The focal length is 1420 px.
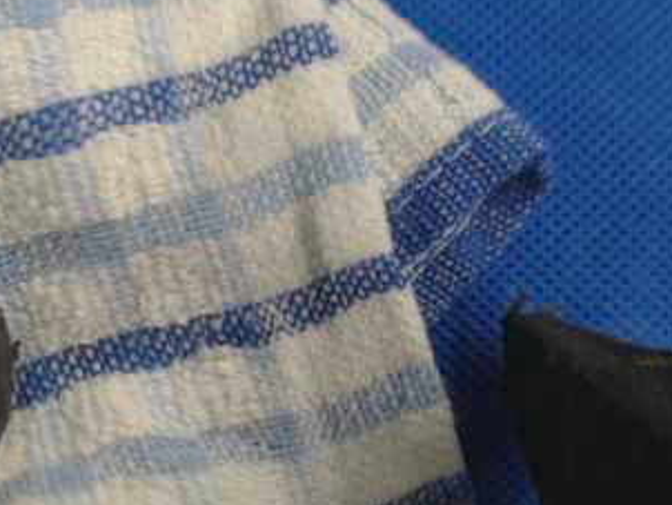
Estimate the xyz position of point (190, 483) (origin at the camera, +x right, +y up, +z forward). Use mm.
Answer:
(-17, -27, 167)

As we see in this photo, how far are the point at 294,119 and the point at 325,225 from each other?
0.045 feet

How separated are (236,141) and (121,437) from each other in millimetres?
38

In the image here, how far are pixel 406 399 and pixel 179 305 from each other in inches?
1.14

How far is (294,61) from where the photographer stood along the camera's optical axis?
172mm

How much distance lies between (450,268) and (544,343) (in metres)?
0.03

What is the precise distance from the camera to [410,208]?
0.566 feet

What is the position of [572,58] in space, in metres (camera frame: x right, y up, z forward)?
(0.030, 0.025, 0.185)

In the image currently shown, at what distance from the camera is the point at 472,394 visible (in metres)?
0.18

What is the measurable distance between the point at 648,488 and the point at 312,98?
69mm

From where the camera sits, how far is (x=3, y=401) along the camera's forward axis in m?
0.16

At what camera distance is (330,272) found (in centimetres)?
16.8

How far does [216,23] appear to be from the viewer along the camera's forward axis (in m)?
0.17

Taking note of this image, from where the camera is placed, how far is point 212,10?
0.17 metres

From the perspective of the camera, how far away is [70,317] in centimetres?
16.8

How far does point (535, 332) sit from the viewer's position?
153 mm

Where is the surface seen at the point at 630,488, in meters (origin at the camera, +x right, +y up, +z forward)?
(0.026, -0.021, 0.126)

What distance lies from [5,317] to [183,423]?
0.03 metres
